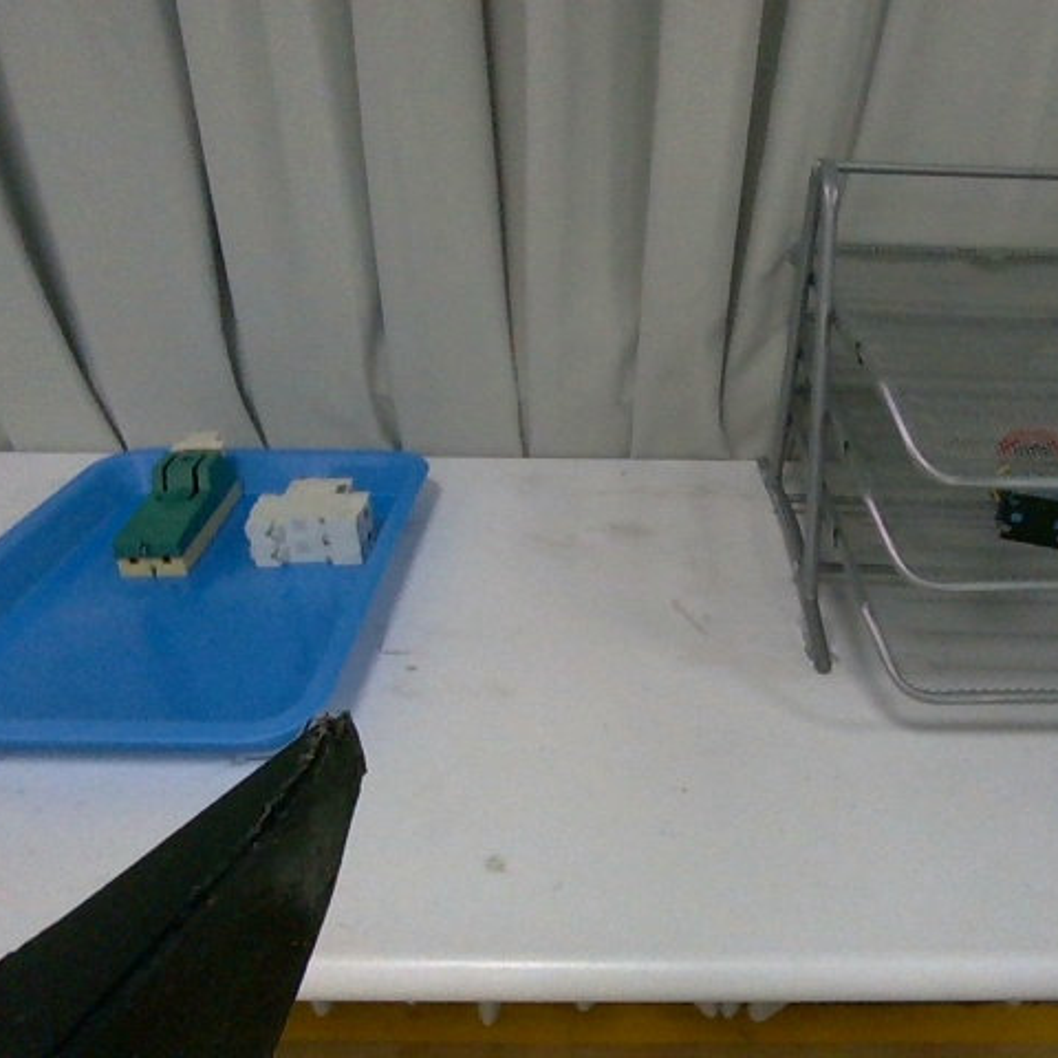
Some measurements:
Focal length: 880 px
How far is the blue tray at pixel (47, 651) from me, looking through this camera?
542 mm
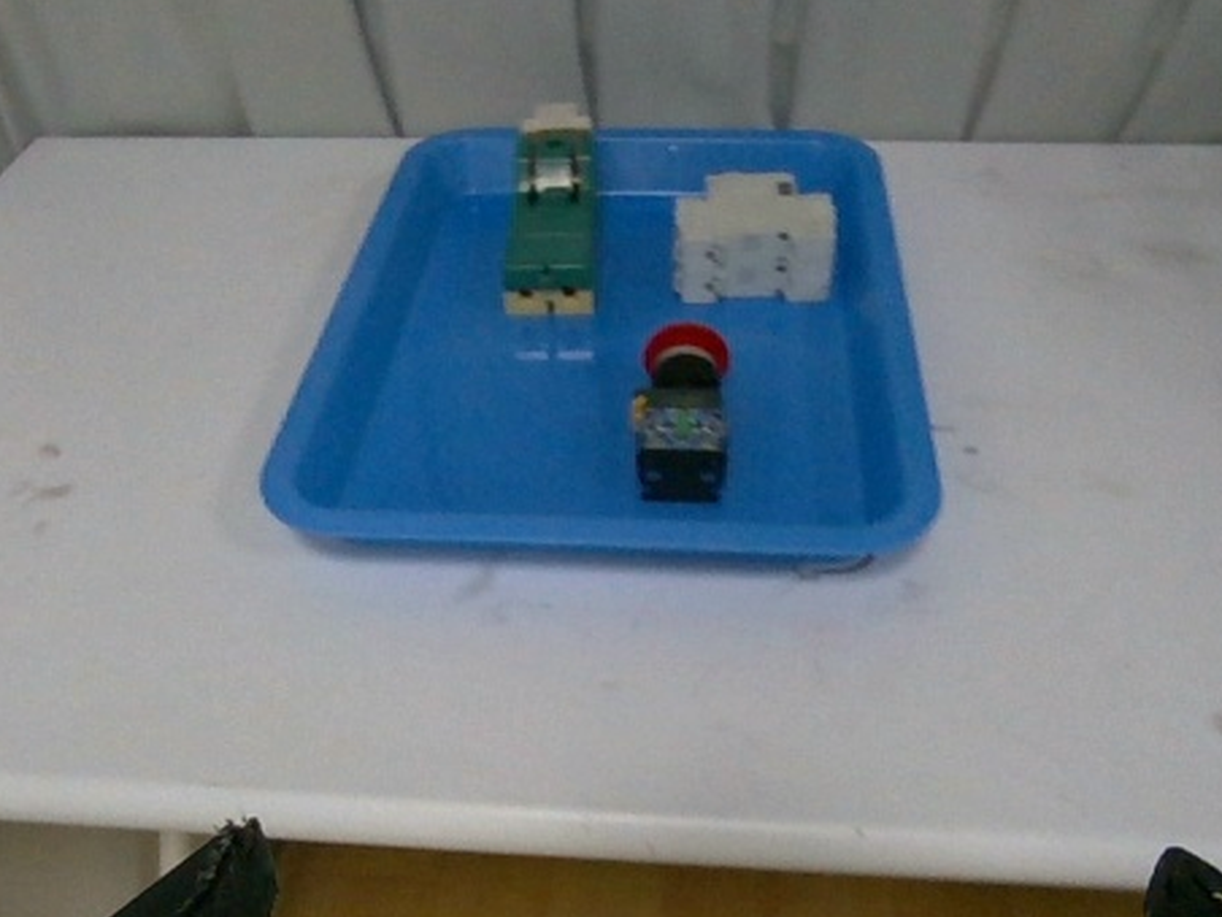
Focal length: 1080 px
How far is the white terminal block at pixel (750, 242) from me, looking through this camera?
523 mm
